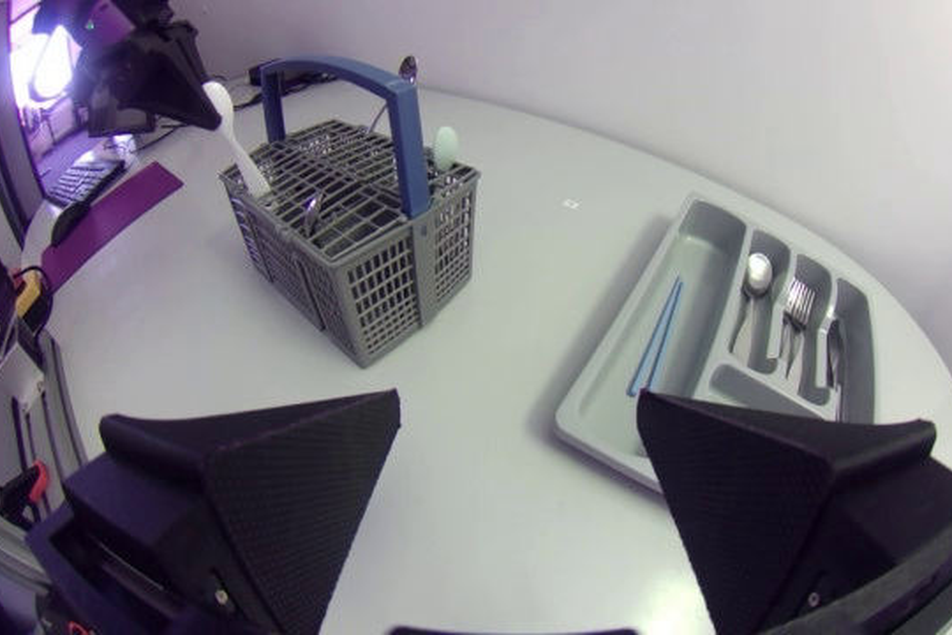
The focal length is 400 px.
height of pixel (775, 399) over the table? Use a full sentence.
Pixel (775, 399) is 4 centimeters above the table.
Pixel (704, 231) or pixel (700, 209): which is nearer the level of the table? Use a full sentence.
Of pixel (704, 231) and pixel (700, 209), pixel (704, 231) is lower.
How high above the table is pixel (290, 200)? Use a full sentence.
Relative to the table, the height of pixel (290, 200) is 12 centimeters.
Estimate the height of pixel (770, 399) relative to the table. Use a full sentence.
Relative to the table, the height of pixel (770, 399) is 4 centimeters.
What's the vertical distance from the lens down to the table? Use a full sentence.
The lens's height over the table is 27 centimeters.
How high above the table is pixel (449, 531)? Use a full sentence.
Measured up from the table, pixel (449, 531) is at 0 centimeters.
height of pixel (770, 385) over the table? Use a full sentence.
Measured up from the table, pixel (770, 385) is at 5 centimeters.
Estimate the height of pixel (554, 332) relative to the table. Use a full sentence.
Pixel (554, 332) is 0 centimeters above the table.
